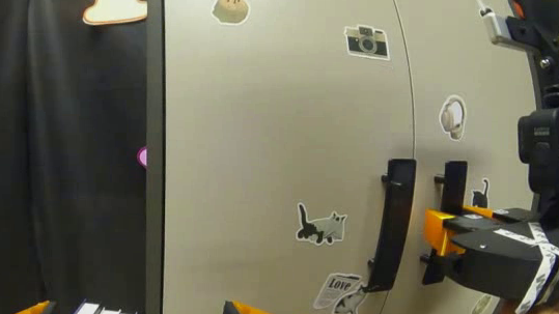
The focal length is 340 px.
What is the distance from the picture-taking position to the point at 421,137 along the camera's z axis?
1.091 ft

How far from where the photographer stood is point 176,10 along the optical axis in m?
0.287

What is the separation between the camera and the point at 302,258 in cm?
32.0

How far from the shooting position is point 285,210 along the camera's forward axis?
31.4cm

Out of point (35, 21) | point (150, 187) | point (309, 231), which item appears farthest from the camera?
point (35, 21)

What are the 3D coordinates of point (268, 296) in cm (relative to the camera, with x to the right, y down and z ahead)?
(-0.1, 16.1, 31.9)

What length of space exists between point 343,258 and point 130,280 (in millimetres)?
595

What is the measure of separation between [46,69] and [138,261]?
23.18 inches

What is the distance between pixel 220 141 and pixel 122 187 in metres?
0.492

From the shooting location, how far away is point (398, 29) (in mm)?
328

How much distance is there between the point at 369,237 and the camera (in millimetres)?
331

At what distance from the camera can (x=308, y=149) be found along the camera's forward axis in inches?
12.36

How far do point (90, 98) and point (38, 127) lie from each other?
15.8 centimetres

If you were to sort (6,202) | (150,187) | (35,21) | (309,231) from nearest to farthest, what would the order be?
(150,187) → (309,231) → (6,202) → (35,21)

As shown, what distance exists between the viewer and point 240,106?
0.988 ft

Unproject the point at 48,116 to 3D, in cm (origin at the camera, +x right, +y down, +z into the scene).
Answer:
(-53.4, -11.5, 63.5)

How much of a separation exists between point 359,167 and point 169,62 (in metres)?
0.213

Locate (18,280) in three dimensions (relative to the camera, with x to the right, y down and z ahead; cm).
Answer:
(-55.7, 33.3, 52.5)

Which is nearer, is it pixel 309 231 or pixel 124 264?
pixel 309 231

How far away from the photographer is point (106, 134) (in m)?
0.668

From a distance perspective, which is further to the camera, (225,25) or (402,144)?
(402,144)

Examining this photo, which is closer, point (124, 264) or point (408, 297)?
point (408, 297)

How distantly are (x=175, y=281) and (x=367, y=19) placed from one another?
0.365 meters
